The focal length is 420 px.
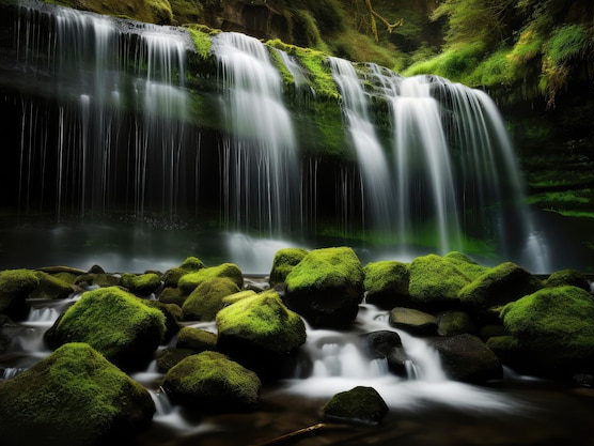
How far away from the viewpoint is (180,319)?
18.7 ft

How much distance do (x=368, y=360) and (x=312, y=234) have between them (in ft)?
33.3

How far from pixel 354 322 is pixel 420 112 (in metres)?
11.7

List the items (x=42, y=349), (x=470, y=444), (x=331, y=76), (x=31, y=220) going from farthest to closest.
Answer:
(x=331, y=76) > (x=31, y=220) > (x=42, y=349) > (x=470, y=444)

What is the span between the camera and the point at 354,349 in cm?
499

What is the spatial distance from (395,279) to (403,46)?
82.5 ft

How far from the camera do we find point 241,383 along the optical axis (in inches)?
138

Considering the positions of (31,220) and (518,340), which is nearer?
(518,340)

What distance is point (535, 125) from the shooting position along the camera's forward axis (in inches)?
614

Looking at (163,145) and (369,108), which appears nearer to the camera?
(163,145)

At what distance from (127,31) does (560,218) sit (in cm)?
1645

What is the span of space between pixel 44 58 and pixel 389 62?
66.3ft

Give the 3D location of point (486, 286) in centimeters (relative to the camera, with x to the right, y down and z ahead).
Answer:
(251, 84, 561)

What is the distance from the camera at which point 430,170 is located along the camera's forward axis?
51.5ft

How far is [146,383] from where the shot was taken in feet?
12.7

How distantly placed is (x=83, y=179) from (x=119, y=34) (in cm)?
411

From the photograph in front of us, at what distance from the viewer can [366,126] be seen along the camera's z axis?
48.2 ft

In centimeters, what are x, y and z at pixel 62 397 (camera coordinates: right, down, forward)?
(-155, 115, 269)

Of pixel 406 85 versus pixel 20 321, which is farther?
pixel 406 85

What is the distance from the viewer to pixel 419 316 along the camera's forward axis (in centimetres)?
569

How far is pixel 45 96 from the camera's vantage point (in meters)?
10.1

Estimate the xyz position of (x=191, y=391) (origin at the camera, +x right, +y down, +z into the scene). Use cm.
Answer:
(-88, 140, 343)

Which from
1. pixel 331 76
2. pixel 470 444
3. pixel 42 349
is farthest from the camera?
pixel 331 76
